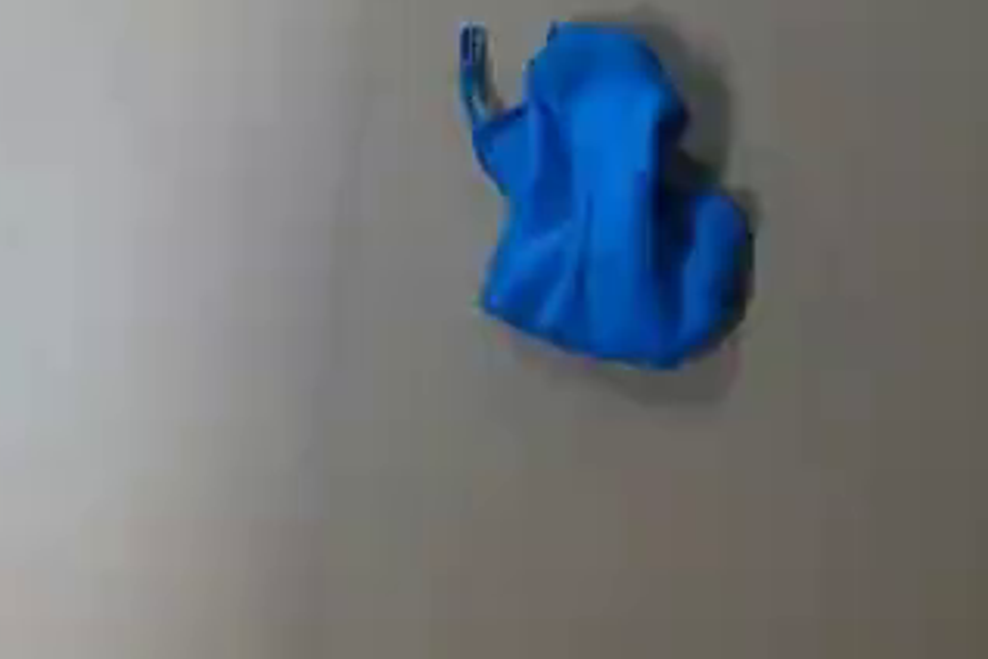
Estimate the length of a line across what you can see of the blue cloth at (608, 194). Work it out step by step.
Physical span ≈ 15.4 cm
Edge pixels: (592, 26), (626, 363)
Span in pixels = √((626 - 592)² + (363 - 26)²) = 339 px
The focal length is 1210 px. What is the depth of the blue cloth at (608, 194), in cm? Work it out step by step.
Depth = focal length · physical span / span in pixels = 1210 · 15.4 / 339 = 55.0 cm
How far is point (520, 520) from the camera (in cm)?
60.5
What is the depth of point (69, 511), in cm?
62.7
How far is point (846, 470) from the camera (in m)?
0.584
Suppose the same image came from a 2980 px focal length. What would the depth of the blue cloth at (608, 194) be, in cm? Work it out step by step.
Depth = focal length · physical span / span in pixels = 2980 · 15.4 / 339 = 135.4 cm
